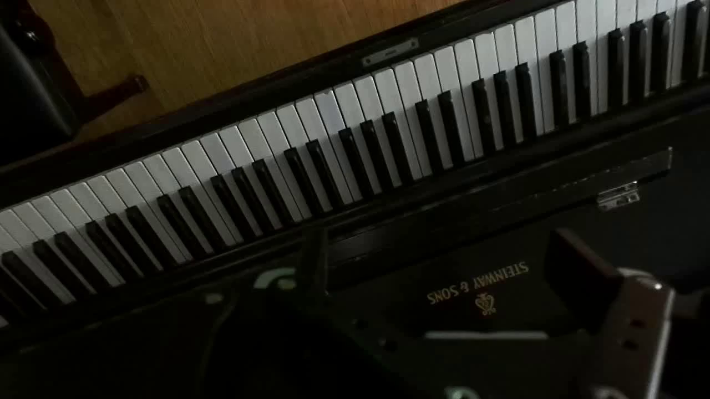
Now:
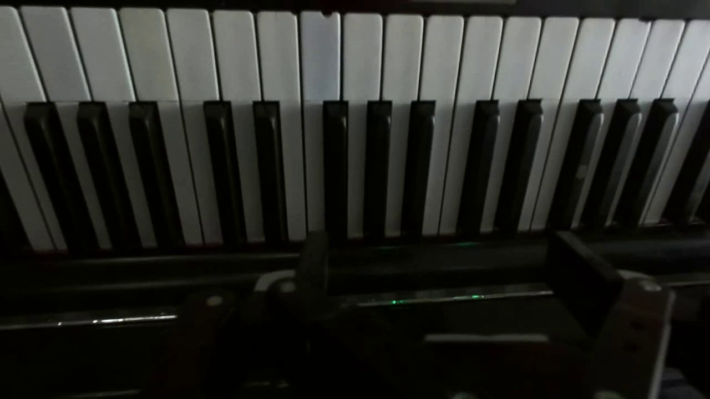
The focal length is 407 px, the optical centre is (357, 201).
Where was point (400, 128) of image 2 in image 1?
[381, 131]
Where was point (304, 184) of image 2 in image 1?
[342, 174]
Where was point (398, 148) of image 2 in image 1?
[383, 140]
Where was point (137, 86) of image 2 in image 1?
[253, 154]
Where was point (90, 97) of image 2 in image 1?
[235, 166]
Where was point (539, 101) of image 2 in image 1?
[449, 91]
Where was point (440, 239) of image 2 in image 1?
[424, 179]
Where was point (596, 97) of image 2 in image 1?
[480, 78]
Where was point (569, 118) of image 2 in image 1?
[470, 94]
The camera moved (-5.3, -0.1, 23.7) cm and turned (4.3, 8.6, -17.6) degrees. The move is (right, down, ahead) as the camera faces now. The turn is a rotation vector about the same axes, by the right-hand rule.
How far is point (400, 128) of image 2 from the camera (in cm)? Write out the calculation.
Same point in image 1: (381, 131)
Lens distortion: small
Without the rotation = (381, 131) rotated by (-4.3, -8.6, 17.6) degrees = (336, 163)
Shift in x = 336 - 400 = -64 px
Pixels from centre = 336 - 357 = -21 px
Depth = (focal length × move right - pixels from centre × move ahead) / shift = (407 × (-5.3) - (-21) × 23.7) / (-64) = (-2157.1 - (-497.7)) / (-64) = -1659.4 / (-64) = 25.9 cm
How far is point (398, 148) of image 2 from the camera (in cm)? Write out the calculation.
Same point in image 1: (383, 140)
Lens distortion: small
Without the rotation = (383, 140) rotated by (-4.3, -8.6, 17.6) degrees = (335, 172)
Shift in x = 335 - 398 = -63 px
Pixels from centre = 335 - 357 = -22 px
Depth = (focal length × move right - pixels from centre × move ahead) / shift = (407 × (-5.3) - (-22) × 23.7) / (-63) = (-2157.1 - (-521.4)) / (-63) = -1635.7 / (-63) = 26.0 cm
